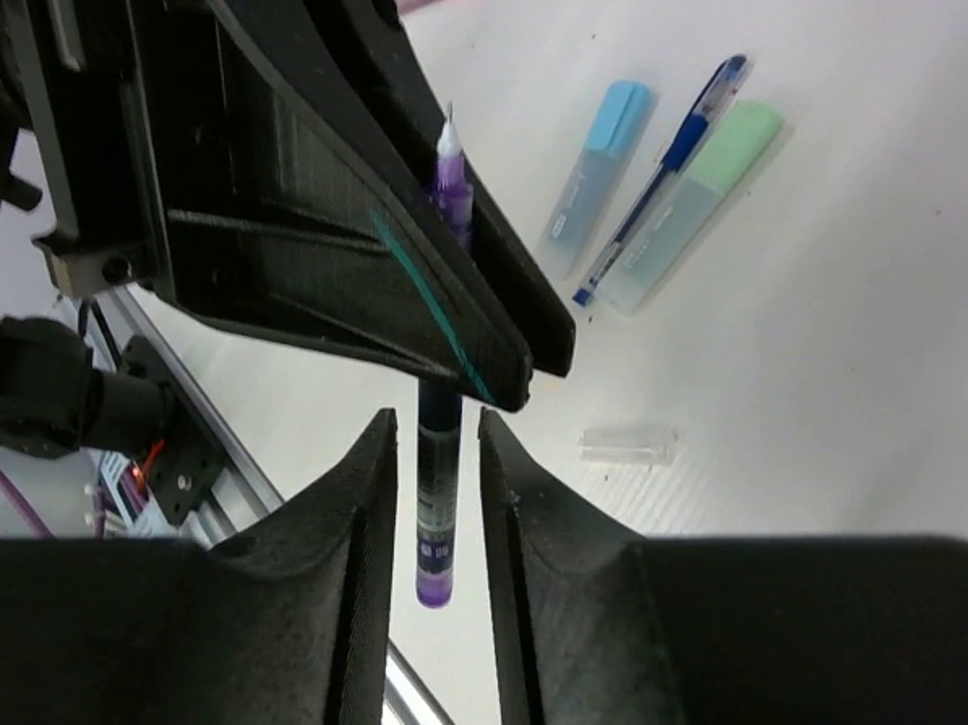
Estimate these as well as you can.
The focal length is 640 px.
From the fingertips, the distance to the mint green cap at <749, 125> comes to 254 mm.
The blue pen at <725, 83> sits 275 mm from the gripper's fingertips.
Along the tool axis, the light blue cap at <628, 99> sits beyond the tool tip by 240 mm.
To grasp the light blue cap at <628, 99>, the jaws have to slide right.
